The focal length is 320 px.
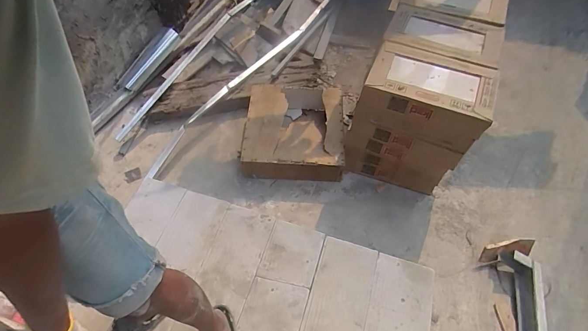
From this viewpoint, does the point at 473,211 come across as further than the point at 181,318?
Yes

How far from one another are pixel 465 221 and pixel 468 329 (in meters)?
0.415

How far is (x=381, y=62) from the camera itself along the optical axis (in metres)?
1.177

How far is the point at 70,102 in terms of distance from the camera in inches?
9.37

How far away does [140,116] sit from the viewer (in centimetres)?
168.2

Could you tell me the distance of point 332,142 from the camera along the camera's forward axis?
141.6 centimetres

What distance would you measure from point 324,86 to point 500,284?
3.796 ft

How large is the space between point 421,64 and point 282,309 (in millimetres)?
956

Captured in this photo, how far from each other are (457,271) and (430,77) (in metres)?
0.726

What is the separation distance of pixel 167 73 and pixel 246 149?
2.746 ft

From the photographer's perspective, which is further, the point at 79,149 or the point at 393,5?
the point at 393,5

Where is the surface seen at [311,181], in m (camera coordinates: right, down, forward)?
(0.078, 0.075, 1.464)

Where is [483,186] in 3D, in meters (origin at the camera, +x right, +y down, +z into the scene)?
(0.840, 0.093, 1.458)

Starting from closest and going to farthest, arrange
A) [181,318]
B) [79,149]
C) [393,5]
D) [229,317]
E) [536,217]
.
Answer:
[79,149]
[181,318]
[229,317]
[536,217]
[393,5]

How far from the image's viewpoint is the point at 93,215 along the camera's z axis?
1.519 feet

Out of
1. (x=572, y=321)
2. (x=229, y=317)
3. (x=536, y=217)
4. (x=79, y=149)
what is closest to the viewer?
(x=79, y=149)

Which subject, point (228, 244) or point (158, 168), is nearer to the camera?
point (228, 244)

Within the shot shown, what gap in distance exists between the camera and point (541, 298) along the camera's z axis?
1.101m

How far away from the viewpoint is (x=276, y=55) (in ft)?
5.847

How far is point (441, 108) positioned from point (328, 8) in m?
1.334

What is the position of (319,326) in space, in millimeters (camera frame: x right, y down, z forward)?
(83, 524, 1040)

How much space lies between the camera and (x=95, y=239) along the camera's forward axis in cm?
46.9

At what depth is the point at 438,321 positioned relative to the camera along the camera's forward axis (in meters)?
1.150
